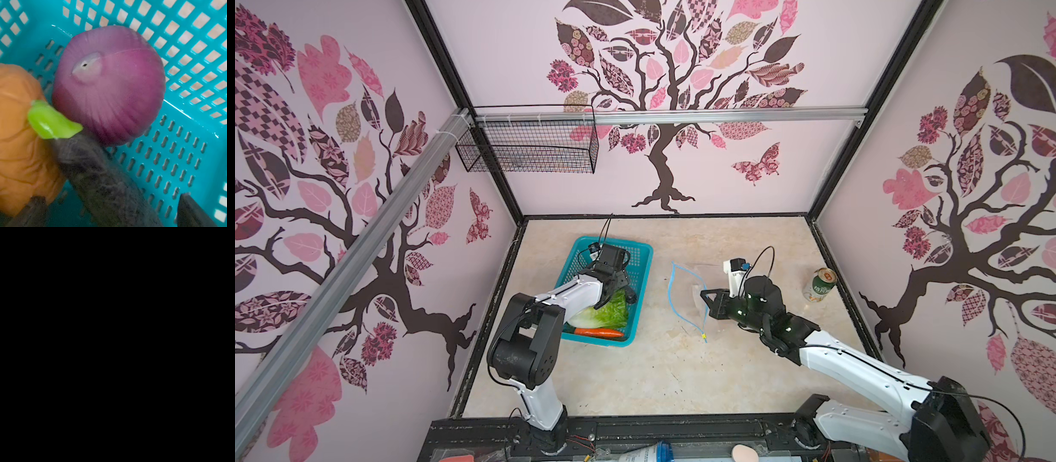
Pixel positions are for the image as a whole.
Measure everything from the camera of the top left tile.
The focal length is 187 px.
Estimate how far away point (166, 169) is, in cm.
16.1
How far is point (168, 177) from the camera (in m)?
0.160
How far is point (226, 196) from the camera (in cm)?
14.8
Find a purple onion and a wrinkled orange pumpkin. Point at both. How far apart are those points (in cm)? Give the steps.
Purple onion: at (108, 86), depth ≈ 9.7 cm
Wrinkled orange pumpkin: at (1, 138), depth ≈ 8.6 cm
Offset in the image plane ≈ 5.5 cm
Depth offset = 9.7 - 8.6 = 1.1 cm
Distance = sqrt(offset in the image plane^2 + depth offset^2) = sqrt(5.5^2 + 1.1^2) = 5.6 cm
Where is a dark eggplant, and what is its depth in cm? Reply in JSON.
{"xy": [100, 170], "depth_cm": 8.6}
